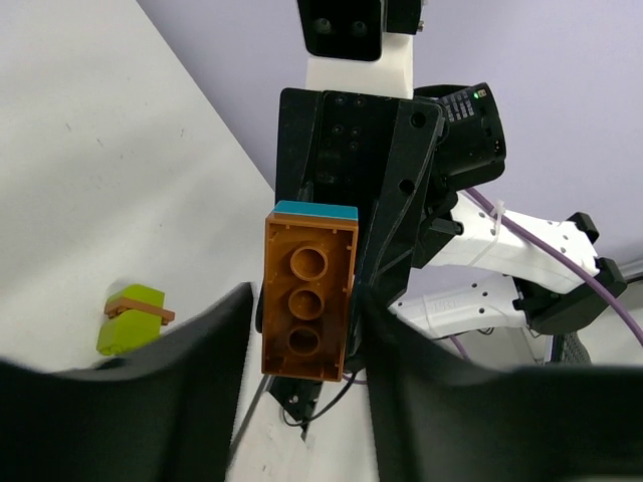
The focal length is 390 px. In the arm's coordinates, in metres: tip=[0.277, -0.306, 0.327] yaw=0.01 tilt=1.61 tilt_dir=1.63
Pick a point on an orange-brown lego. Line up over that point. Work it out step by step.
Orange-brown lego: pixel (311, 250)
Where the gripper would land: (304, 290)
Error right in the image ≈ -0.014 m
Error up in the image ≈ 0.002 m
Image right, in the arm's axes = (cos(yaw), sin(yaw)) = (cos(0.01), sin(0.01)) = (1.000, 0.010)
Image up, in the arm's axes = (-sin(yaw), cos(yaw)) = (-0.010, 1.000)
Move = error right × image right + error up × image up = -0.014 × (1.000, 0.010) + 0.002 × (-0.010, 1.000) = (-0.014, 0.002) m
New position = tip + move = (0.277, -0.306) + (-0.014, 0.002) = (0.263, -0.304) m
Distance to move = √((-0.014)² + 0.002²) = 0.014 m
Already lined up (within 0.02 m)? 0.014 < 0.02, so yes
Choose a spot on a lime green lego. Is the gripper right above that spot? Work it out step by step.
Lime green lego: pixel (135, 328)
Where the gripper would land: (304, 290)
Error right in the image ≈ 0.065 m, after correcting for the viewing angle (in raw pixels, the point is left of the landing spot)
Error up in the image ≈ 0.113 m, after correcting for the viewing angle (in raw pixels, the point is below the landing spot)
Image right, in the arm's axes = (cos(yaw), sin(yaw)) = (cos(0.01), sin(0.01)) = (1.000, 0.010)
Image up, in the arm's axes = (-sin(yaw), cos(yaw)) = (-0.010, 1.000)
Move = error right × image right + error up × image up = 0.065 × (1.000, 0.010) + 0.113 × (-0.010, 1.000) = (0.064, 0.114) m
New position = tip + move = (0.277, -0.306) + (0.064, 0.114) = (0.341, -0.192) m
Distance to move = √(0.064² + 0.114²) = 0.131 m
Lined up (within 0.02 m)? 0.131 ≥ 0.02, so no
